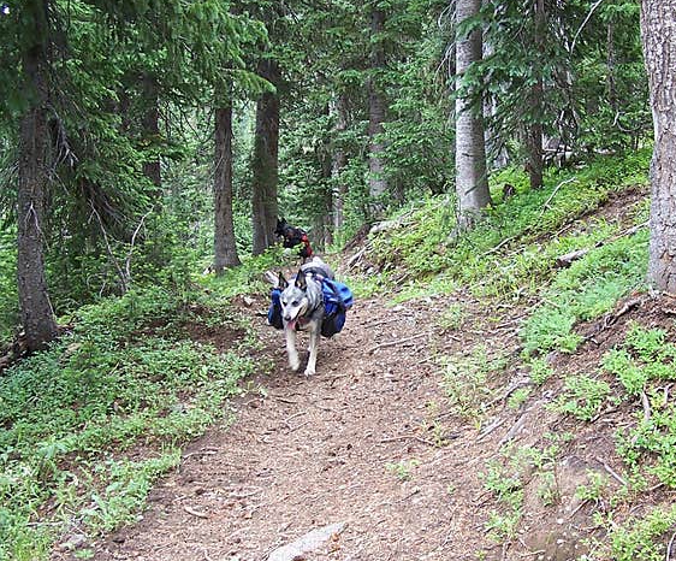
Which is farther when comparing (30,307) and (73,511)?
(30,307)

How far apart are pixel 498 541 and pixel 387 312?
24.9 ft

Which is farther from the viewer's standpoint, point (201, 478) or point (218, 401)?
point (218, 401)

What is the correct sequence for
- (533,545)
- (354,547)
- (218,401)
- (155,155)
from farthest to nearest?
(155,155) → (218,401) → (354,547) → (533,545)

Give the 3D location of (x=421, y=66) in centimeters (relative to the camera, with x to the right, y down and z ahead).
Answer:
(209, -526, 1694)

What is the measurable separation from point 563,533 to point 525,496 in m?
0.62

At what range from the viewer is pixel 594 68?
12.3 meters

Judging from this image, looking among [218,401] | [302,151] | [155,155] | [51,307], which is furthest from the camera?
[302,151]

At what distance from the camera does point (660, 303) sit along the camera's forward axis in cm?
599

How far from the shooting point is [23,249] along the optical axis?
9.93m

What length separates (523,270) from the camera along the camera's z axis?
10215 millimetres

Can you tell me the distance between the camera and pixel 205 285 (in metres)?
15.8

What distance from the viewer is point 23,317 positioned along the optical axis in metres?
10.2

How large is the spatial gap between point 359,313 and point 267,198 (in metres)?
7.27

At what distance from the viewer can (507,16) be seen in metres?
11.9

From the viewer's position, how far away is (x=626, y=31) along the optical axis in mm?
11489

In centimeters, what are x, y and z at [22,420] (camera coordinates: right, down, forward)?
(-359, 161, 805)

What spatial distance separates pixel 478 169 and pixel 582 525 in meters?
9.63

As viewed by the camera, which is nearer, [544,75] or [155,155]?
[544,75]

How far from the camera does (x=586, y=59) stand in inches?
509

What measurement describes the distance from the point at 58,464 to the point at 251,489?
2.02 meters

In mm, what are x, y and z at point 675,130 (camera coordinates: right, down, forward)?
(3032, -1346, 5956)

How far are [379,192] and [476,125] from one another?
7.03 m
